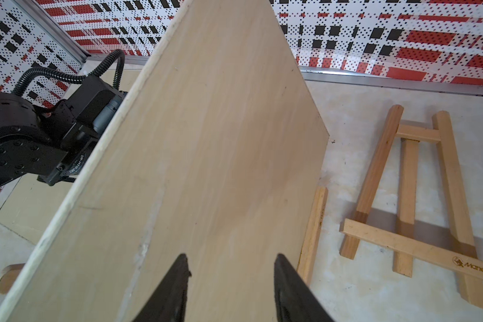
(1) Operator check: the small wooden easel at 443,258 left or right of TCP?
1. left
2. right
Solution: 2. right
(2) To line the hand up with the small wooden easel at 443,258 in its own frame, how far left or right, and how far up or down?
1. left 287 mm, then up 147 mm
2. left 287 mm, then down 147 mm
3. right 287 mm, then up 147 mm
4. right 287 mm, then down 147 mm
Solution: 4. right 287 mm, then down 147 mm
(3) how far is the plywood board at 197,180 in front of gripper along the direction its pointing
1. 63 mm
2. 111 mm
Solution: 1. 63 mm
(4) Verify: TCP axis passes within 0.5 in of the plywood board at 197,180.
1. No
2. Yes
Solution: 1. No
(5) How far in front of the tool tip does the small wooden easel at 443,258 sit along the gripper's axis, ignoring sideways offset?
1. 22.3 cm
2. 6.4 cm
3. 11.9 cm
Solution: 3. 11.9 cm
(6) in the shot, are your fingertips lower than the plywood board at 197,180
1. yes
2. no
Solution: 1. yes
